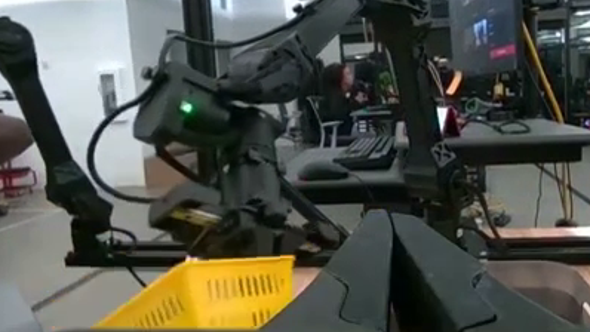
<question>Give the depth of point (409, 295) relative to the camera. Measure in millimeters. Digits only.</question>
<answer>82</answer>
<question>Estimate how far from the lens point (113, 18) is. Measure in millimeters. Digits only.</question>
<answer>5506</answer>
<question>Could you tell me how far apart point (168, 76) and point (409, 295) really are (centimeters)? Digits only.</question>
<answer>40.1</answer>
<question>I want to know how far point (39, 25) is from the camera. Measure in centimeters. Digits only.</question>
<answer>540.4</answer>
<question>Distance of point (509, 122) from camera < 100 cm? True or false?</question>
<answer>False</answer>
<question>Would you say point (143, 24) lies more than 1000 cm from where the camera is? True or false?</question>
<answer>False</answer>
